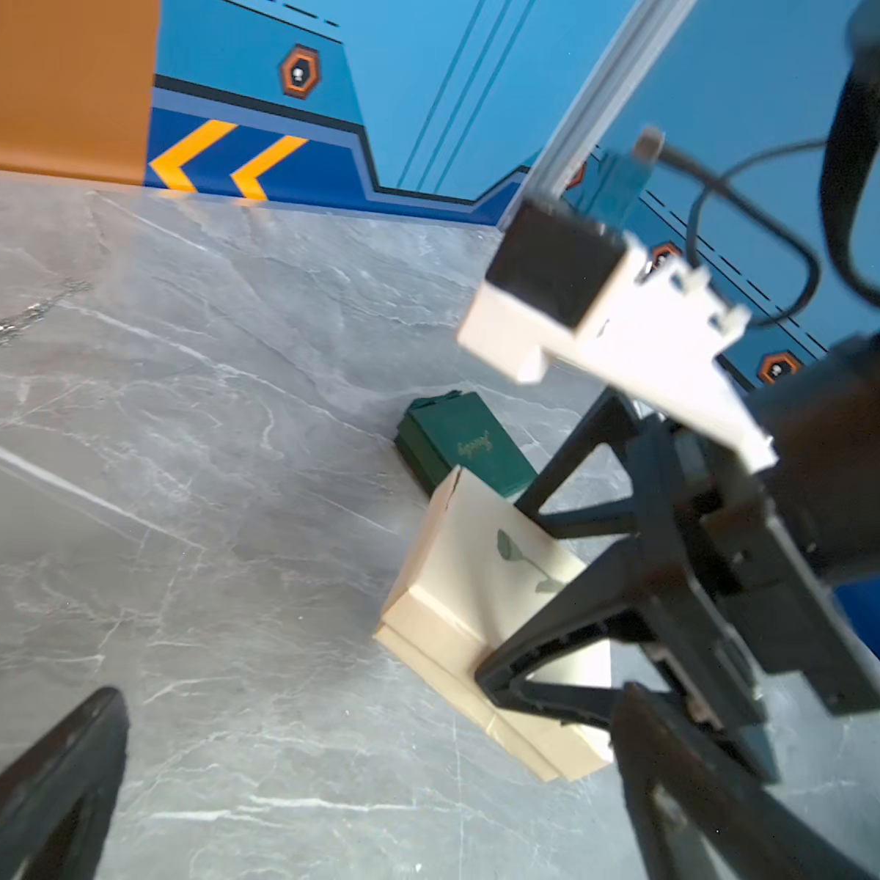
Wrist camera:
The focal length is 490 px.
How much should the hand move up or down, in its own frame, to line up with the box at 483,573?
4.6 cm down
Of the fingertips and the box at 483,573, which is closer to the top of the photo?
the box at 483,573
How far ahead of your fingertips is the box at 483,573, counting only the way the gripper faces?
8.7 cm
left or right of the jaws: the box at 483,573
right
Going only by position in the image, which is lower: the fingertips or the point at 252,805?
the point at 252,805
